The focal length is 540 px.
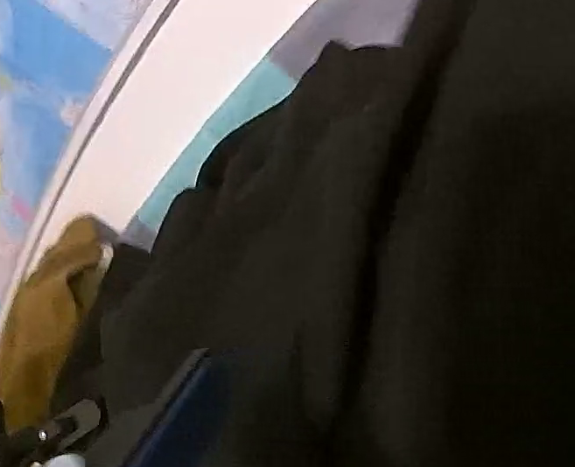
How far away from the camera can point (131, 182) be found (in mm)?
536

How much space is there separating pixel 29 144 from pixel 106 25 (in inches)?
6.96

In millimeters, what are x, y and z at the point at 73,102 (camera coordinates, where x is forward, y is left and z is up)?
(484, 212, 119)

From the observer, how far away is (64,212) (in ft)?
1.928

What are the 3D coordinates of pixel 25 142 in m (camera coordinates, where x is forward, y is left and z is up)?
(0.527, 0.287, 0.090)

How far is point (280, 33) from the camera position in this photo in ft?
1.313

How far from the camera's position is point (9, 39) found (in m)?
0.445

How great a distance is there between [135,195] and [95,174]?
4.8 centimetres

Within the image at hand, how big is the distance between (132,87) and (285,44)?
0.150 metres

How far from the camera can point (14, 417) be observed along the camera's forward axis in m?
0.512

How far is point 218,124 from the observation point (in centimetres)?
46.9

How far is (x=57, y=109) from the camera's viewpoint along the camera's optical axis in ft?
1.617

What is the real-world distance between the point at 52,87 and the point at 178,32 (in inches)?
6.06

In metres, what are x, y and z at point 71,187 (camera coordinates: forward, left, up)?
(0.560, 0.241, 0.046)

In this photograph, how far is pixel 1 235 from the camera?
639 mm

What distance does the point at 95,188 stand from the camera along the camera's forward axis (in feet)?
1.807
